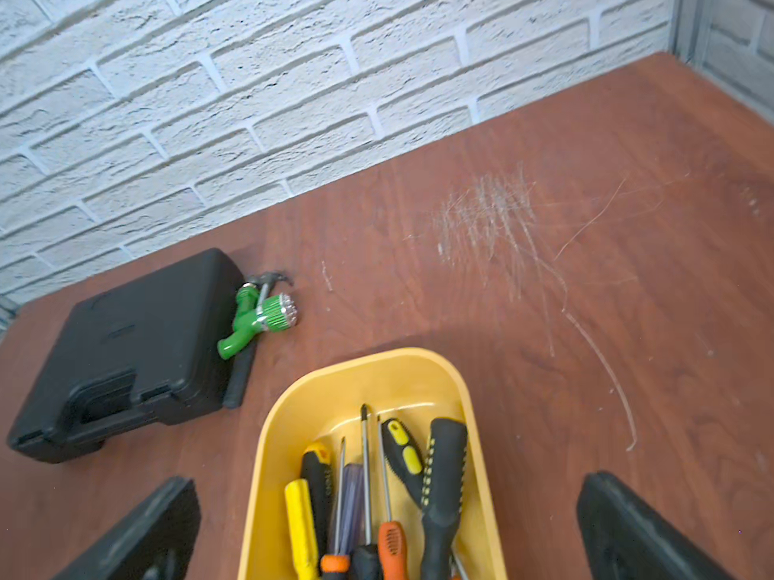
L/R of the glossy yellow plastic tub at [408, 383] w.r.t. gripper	right
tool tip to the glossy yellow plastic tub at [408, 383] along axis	0.200m
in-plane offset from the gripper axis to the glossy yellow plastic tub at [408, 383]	right: 0.013m, then down: 0.141m
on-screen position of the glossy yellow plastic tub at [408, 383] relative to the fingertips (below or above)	above
